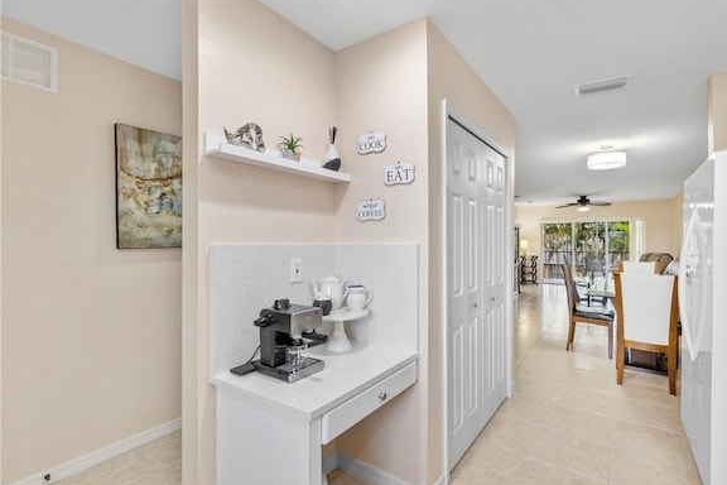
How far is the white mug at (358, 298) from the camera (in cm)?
179.4
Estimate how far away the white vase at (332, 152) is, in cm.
184.5
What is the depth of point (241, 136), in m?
1.487
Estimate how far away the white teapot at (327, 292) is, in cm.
177.4
